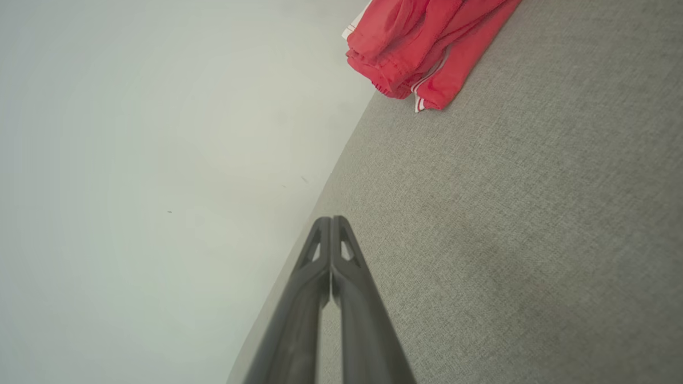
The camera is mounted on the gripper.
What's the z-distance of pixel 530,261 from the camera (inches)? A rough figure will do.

approximately 5 in

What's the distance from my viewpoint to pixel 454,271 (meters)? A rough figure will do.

approximately 0.17 m

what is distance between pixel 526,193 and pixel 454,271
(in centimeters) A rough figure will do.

approximately 6 cm

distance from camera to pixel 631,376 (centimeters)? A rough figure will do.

approximately 9 cm

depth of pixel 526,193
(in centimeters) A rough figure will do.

approximately 16 cm

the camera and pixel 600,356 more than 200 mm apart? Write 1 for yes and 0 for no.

0

